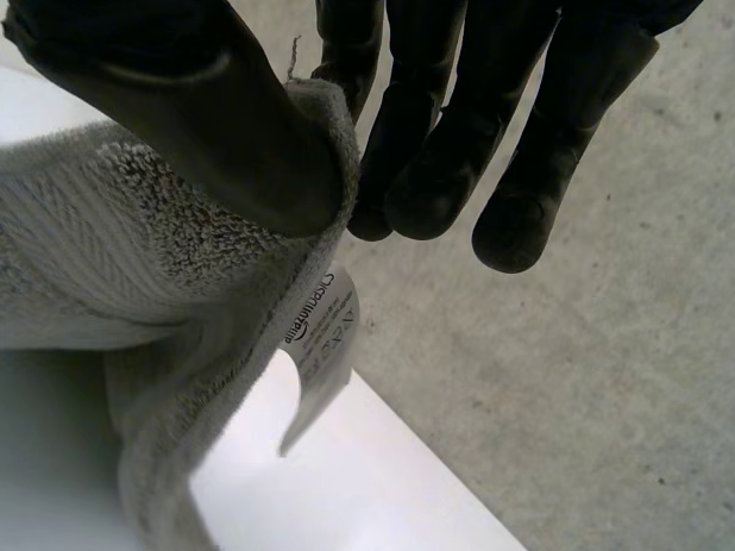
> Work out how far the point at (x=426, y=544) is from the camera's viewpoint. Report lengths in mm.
~552 mm.
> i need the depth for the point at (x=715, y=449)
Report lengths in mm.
~599 mm.
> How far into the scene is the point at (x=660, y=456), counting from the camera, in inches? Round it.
~24 in.
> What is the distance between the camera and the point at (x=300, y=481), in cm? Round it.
~52 cm.
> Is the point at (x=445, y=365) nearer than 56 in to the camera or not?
Yes.
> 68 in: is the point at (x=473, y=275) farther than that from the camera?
No.
